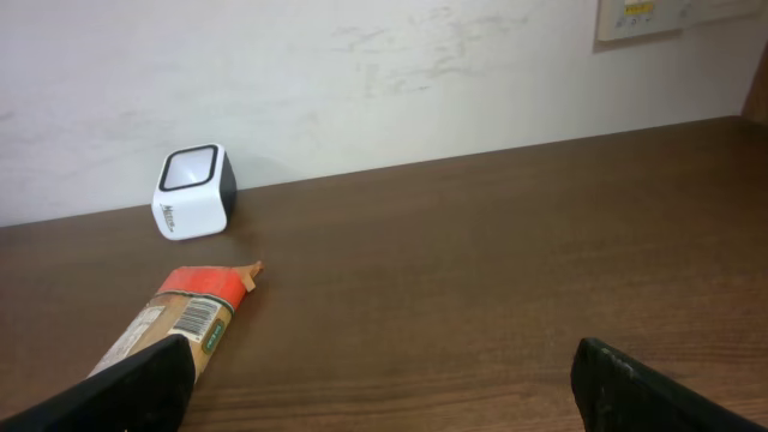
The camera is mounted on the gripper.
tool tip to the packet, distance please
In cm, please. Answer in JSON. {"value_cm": 28.7}
